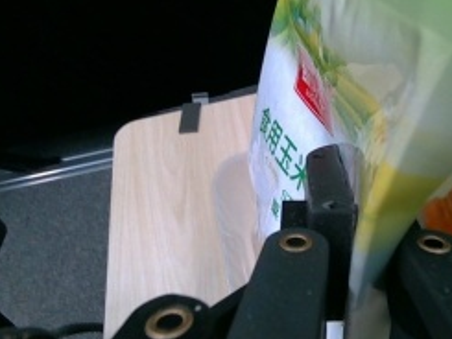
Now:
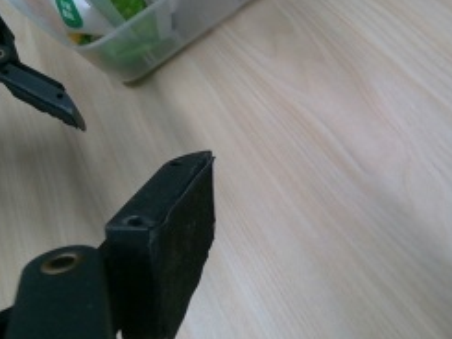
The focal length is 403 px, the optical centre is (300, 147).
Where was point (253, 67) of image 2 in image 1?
out of view
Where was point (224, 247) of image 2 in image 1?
out of view
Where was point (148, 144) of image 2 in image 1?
out of view
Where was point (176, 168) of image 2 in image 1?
on the gripper
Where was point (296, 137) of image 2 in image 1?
out of view
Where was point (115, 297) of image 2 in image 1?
on the gripper
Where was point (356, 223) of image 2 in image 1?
out of view
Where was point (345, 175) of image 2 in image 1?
out of view
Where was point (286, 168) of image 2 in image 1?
out of view
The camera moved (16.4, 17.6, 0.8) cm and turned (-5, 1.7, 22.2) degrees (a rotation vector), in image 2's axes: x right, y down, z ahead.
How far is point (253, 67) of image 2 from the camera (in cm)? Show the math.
In image 1: out of view, so can't triangulate
Estimated depth ≈ 28.4 cm
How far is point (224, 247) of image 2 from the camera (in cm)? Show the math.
In image 1: out of view, so can't triangulate
Estimated depth ≈ 22.4 cm
